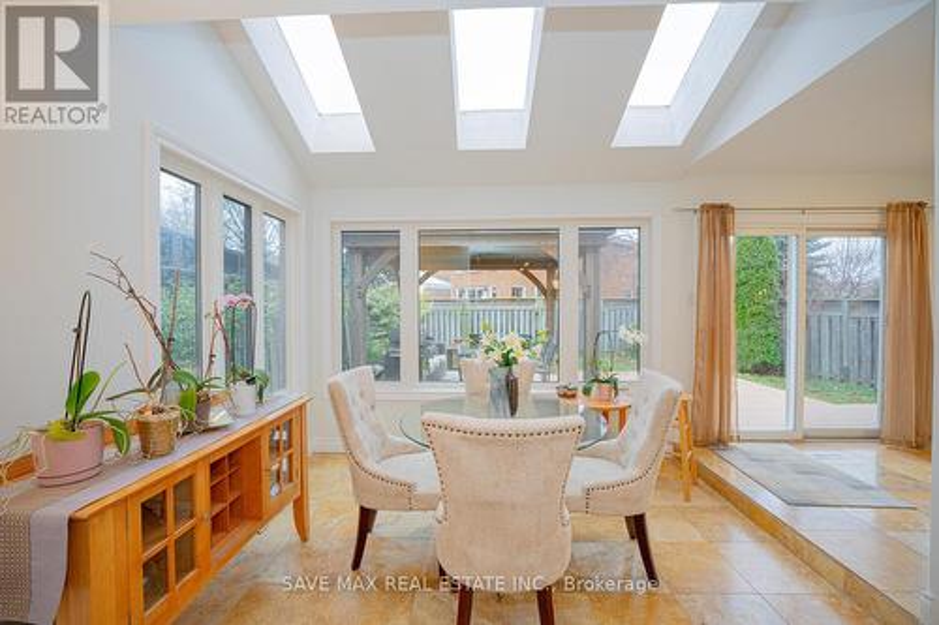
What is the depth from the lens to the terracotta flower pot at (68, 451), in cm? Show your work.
Edge pixels: (32, 449), (104, 449)
Physical size across the view ≈ 20.9 cm
Size in pixels = 104 - 32 = 72 px
Focal length ≈ 430 px
Depth = focal length × physical size / size in pixels = 430 × 20.9 / 72 = 124.8 cm
